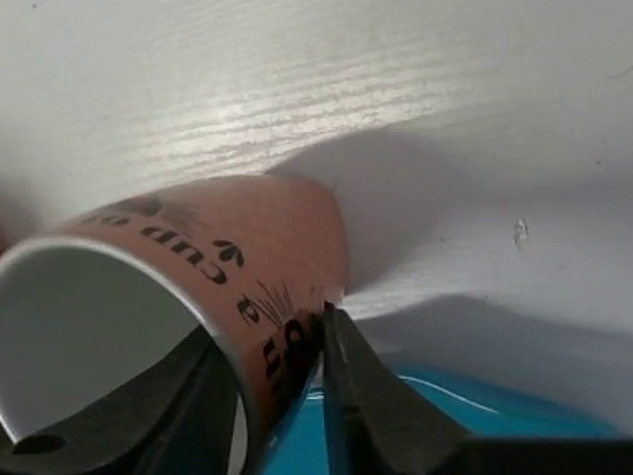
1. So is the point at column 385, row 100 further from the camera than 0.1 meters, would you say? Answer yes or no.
Yes
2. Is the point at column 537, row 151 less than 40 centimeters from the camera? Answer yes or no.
Yes
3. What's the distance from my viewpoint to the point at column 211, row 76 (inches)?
8.0 inches
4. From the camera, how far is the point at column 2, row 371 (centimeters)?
14.6 centimeters
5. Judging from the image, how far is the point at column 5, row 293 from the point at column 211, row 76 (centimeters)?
9.4 centimeters
